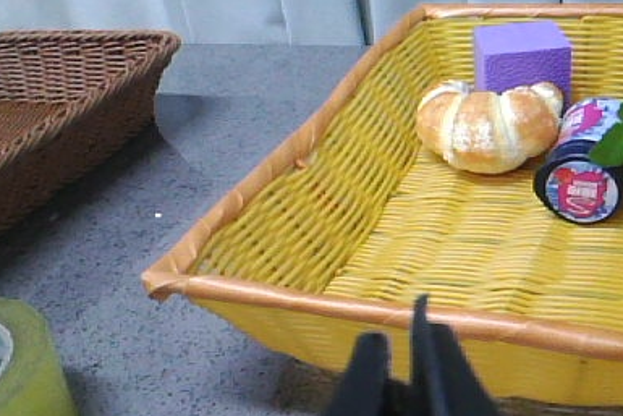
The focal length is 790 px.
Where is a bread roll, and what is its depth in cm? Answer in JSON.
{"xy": [484, 133], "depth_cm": 49.2}
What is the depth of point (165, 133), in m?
0.65
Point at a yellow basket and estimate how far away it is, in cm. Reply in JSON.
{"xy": [351, 222], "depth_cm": 46.6}
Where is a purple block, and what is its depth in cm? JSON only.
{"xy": [523, 52], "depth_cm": 52.8}
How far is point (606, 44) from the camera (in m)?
0.59
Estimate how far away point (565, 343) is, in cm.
28.4
